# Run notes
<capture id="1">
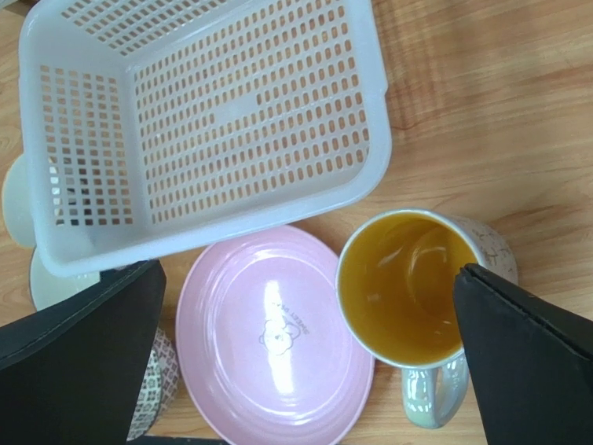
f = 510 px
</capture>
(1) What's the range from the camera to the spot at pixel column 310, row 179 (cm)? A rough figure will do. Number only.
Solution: 44
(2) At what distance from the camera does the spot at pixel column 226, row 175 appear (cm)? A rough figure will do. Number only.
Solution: 49
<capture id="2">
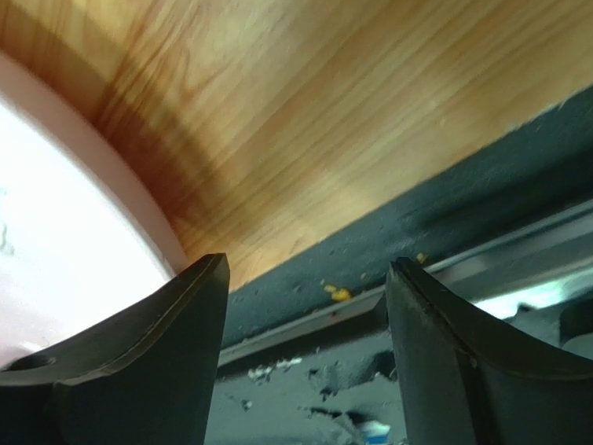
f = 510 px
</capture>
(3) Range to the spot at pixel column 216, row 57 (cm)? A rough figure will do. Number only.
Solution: 11
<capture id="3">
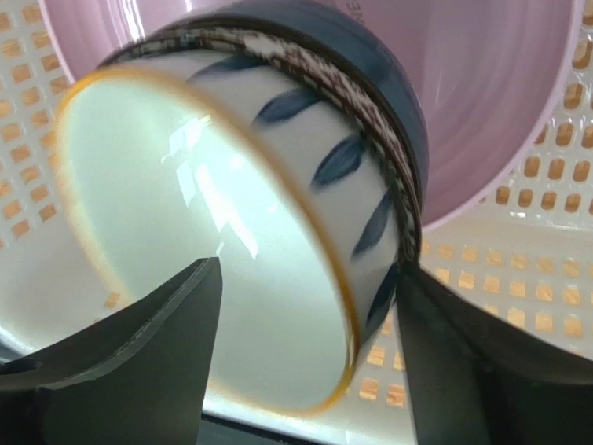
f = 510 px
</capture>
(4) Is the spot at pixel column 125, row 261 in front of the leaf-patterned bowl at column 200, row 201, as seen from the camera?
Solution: nope
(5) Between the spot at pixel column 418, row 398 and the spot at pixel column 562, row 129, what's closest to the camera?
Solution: spot at pixel column 418, row 398
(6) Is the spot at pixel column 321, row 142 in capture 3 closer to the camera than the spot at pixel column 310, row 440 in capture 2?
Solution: yep
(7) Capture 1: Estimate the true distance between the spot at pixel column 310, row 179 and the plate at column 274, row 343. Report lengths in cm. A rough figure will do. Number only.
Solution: 15
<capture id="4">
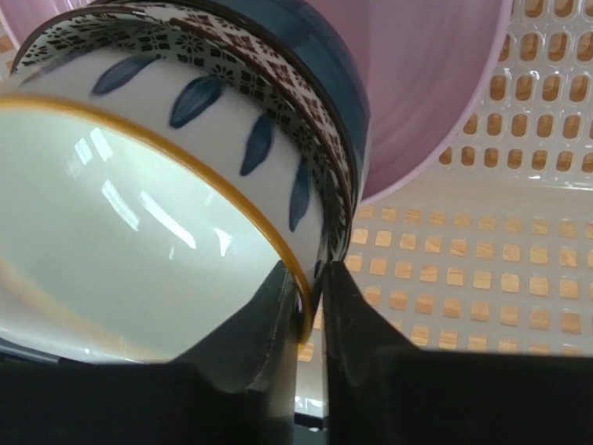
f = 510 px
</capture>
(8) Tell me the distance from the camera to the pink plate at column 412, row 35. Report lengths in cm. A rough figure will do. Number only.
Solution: 19
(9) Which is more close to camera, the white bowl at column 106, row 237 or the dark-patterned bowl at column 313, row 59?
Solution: dark-patterned bowl
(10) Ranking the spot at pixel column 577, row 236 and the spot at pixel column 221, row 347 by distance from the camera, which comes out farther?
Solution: spot at pixel column 577, row 236
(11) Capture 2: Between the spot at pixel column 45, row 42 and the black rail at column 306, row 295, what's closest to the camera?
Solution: spot at pixel column 45, row 42
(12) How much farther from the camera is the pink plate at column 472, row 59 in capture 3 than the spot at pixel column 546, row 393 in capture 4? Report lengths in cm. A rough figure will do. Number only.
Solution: 16
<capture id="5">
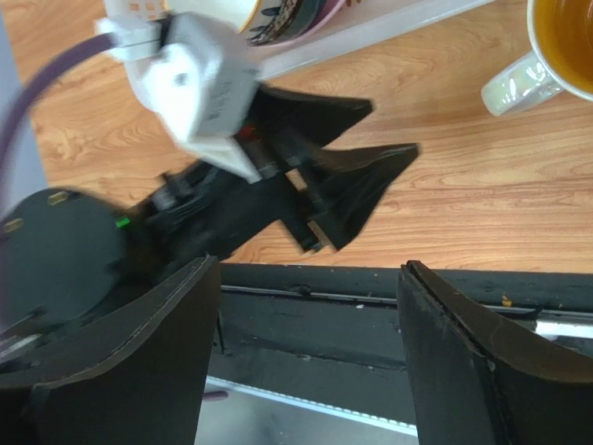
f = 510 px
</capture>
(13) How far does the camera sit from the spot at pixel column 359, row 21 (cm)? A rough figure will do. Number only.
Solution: 40
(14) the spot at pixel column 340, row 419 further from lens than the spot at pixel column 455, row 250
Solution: yep
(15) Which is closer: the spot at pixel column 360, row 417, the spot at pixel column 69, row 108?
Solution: spot at pixel column 360, row 417
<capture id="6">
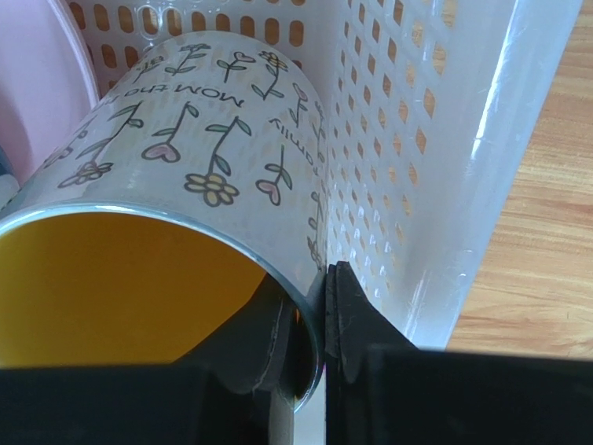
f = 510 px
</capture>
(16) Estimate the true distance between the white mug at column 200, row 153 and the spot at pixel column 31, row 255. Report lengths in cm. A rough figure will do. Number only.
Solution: 6
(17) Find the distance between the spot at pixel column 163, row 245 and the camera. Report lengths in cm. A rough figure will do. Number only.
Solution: 18
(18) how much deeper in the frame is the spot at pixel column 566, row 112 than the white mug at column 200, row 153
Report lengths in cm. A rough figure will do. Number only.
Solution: 9
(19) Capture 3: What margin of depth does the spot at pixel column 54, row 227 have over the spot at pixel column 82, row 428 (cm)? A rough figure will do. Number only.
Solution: 18
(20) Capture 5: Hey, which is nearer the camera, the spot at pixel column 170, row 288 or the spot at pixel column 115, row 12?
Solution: spot at pixel column 170, row 288
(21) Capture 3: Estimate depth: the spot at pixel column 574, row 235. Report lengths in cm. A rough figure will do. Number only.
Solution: 22
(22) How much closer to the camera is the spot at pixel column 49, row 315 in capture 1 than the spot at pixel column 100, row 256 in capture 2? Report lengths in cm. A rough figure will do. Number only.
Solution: 6
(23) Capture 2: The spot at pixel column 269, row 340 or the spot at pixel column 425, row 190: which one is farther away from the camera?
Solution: spot at pixel column 269, row 340
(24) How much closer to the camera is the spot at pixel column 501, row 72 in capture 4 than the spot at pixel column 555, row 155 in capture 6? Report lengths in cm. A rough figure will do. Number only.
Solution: 3
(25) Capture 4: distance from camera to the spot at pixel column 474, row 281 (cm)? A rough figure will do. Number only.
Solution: 20
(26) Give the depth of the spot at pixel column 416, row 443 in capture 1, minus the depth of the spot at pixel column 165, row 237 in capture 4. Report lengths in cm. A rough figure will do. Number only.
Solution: 22
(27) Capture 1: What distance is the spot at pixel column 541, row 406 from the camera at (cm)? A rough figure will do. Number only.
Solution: 9
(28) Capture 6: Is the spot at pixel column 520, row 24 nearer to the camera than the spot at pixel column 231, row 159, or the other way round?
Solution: spot at pixel column 520, row 24
